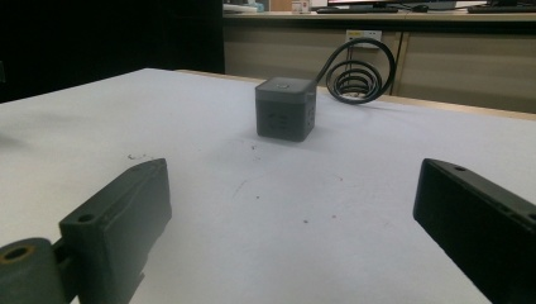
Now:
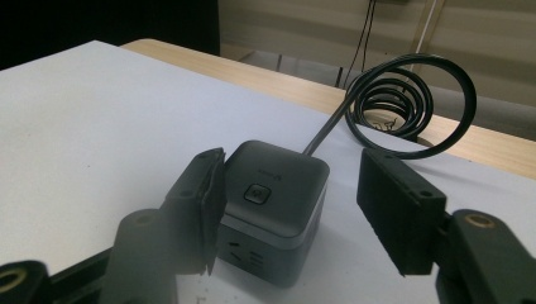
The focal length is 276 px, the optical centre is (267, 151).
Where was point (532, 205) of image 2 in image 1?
[436, 116]
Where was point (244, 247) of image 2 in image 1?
[277, 114]
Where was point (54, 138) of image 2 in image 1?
[144, 105]
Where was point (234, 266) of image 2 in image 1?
[270, 137]
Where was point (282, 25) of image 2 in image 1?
[277, 75]
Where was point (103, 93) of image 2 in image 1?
[165, 88]
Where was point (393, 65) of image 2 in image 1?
[348, 44]
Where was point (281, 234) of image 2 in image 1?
[296, 94]
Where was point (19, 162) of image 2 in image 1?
[127, 114]
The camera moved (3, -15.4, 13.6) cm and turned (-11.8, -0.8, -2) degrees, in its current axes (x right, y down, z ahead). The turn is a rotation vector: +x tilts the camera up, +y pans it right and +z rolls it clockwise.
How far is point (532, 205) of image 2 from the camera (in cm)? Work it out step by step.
In image 1: (436, 116)
Lens distortion: small
With the camera's turn undone = (436, 116) rotated by (11.8, 0.8, 2) degrees = (452, 62)
Parallax in y = 62 - 205 = -143 px
Pixels from centre = 62 - 151 = -89 px
Depth = (focal length × move down - pixels from centre × move ahead) / parallax = (276 × (-15.4) - (-89) × 13.6) / (-143) = (-4250.4 - (-1210.4)) / (-143) = -3040 / (-143) = 21.3 cm
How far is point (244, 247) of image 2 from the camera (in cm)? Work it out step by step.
In image 1: (277, 114)
Lens distortion: small
With the camera's turn undone = (277, 114) rotated by (11.8, 0.8, 2) degrees = (284, 54)
Parallax in y = 54 - 247 = -193 px
Pixels from centre = 54 - 151 = -97 px
Depth = (focal length × move down - pixels from centre × move ahead) / parallax = (276 × (-15.4) - (-97) × 13.6) / (-193) = (-4250.4 - (-1319.2)) / (-193) = -2931.2 / (-193) = 15.2 cm
